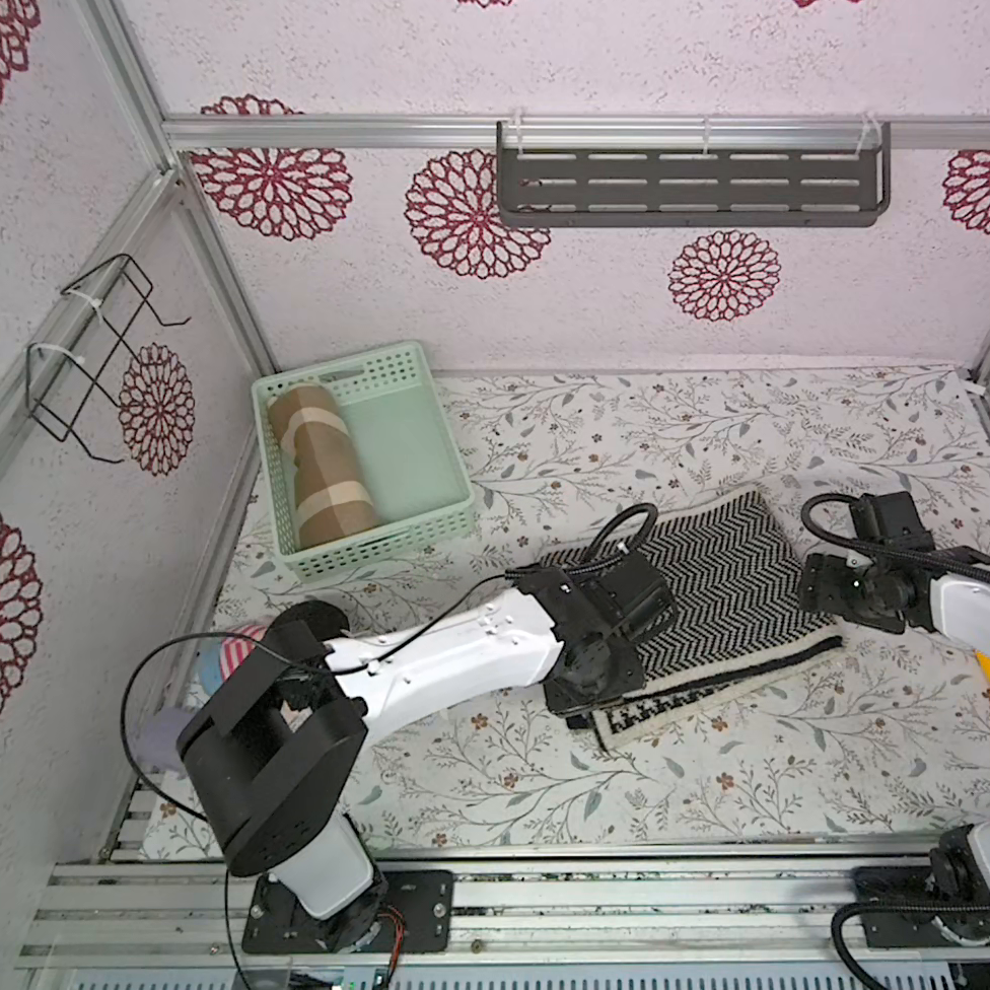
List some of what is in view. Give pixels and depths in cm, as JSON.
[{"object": "brown beige plaid scarf", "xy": [333, 497], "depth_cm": 100.3}, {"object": "mint green plastic basket", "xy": [359, 461], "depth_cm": 116.0}]
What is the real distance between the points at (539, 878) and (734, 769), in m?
0.240
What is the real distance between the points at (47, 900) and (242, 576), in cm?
38.4
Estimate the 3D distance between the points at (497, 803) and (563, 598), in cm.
34.8
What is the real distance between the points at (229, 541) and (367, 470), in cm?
21.1
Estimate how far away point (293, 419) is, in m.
1.087
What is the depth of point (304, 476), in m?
1.045
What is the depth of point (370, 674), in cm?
47.5
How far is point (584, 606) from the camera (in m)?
0.619
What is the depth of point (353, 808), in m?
0.821
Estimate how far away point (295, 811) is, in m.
0.445
